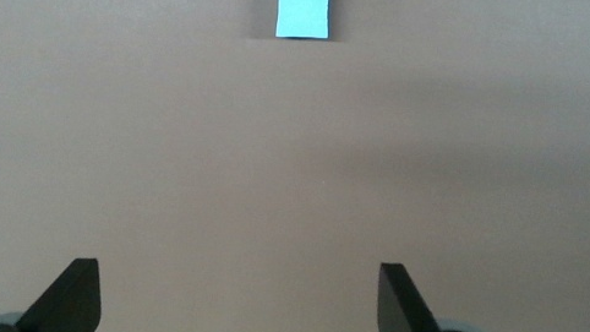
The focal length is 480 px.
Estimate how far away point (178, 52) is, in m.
0.614
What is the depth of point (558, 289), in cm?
64.3
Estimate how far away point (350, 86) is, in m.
0.612
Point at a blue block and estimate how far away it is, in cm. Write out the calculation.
Location: (302, 16)
Edges: (279, 10), (327, 11)
Span in the image = √((327 − 279)² + (11 − 10)²) = 48 px
True span ≈ 5.6 cm
Depth = focal length × true span / span in the image = 480 × 5.6 / 48 = 56.0 cm
